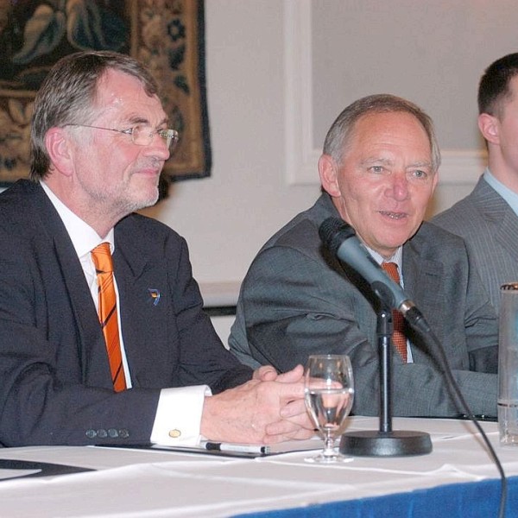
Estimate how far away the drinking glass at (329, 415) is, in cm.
345.0
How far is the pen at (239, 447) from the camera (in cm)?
358.3
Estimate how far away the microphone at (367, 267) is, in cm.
346.3
